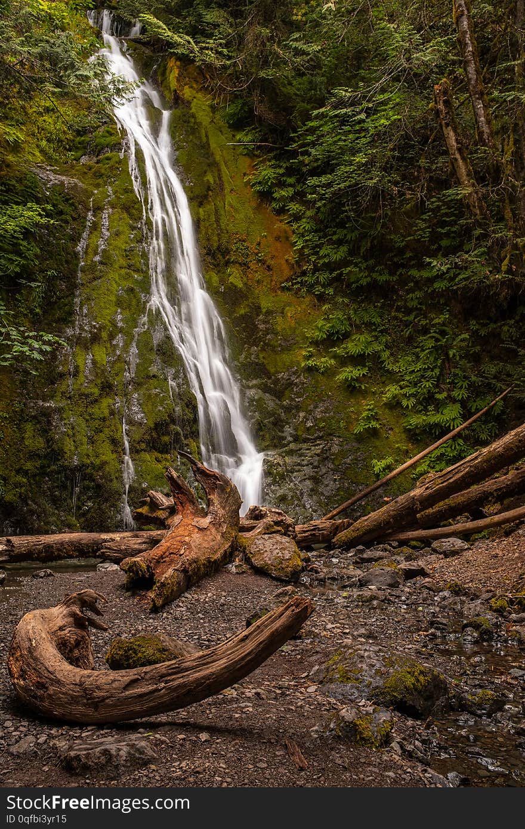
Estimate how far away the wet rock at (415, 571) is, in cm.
617.2
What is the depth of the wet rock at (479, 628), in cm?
432.8
